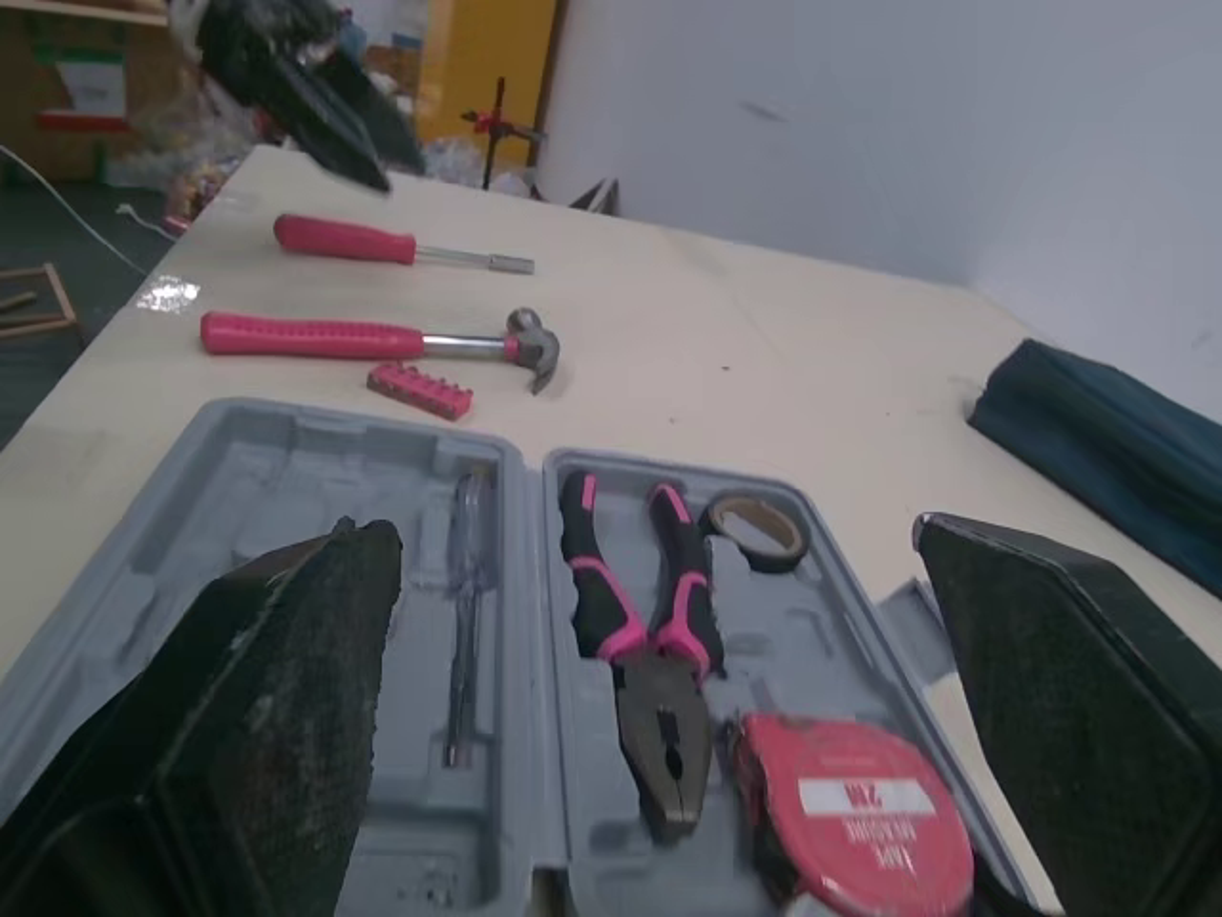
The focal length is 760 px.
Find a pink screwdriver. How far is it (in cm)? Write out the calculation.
Position in the image: (298, 234)
Edges: (273, 229), (533, 270)
Apparent size = √((533 − 273)² + (270 − 229)²) = 263 px
Real size ≈ 17.3 cm
Depth = focal length × real size / apparent size = 760 × 17.3 / 263 = 50.0 cm
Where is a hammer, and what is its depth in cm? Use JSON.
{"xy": [527, 344], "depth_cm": 40.9}
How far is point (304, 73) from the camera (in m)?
0.371
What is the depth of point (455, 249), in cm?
55.1
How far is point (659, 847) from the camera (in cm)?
18.7
